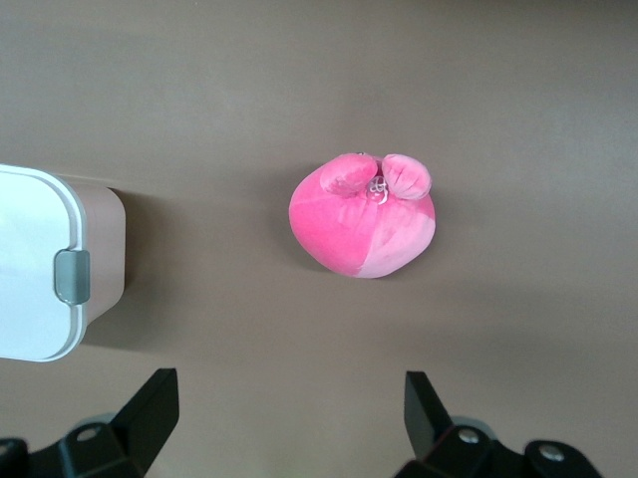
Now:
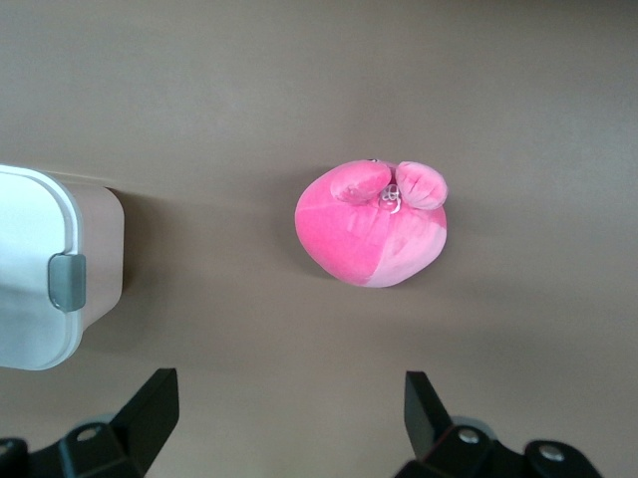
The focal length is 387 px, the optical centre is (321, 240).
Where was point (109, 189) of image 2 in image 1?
[110, 189]
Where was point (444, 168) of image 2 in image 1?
[432, 162]
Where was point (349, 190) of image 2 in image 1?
[337, 182]
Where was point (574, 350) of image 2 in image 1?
[564, 337]
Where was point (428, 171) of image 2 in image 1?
[411, 162]
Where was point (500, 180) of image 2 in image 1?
[488, 173]
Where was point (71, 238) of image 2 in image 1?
[75, 235]
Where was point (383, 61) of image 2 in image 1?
[371, 60]
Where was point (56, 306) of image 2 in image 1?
[61, 299]
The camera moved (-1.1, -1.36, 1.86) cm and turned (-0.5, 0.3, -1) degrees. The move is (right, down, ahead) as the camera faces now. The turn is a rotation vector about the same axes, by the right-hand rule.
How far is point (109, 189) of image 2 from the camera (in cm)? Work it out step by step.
Same point in image 1: (110, 189)
Lens distortion: small
Corrected for the turn = (110, 189) rotated by (0.5, -0.3, 1) degrees = (108, 182)
Parallax in y = 182 - 189 = -7 px, too small to triangulate
Depth by eye ≈ 56.4 cm
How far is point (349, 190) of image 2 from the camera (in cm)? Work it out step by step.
Same point in image 1: (337, 182)
Lens distortion: small
Corrected for the turn = (337, 182) rotated by (0.5, -0.3, 1) degrees = (336, 179)
Parallax in x = 336 - 349 = -13 px
Pixels from centre = 336 - 321 = 15 px
Depth = (focal length * move right - pixels from centre * move ahead) / parallax = (387 * (-1.1) - 15 * 1.86) / (-13) = (-425.7 - 27.9) / (-13) = -453.6 / (-13) = 34.9 cm
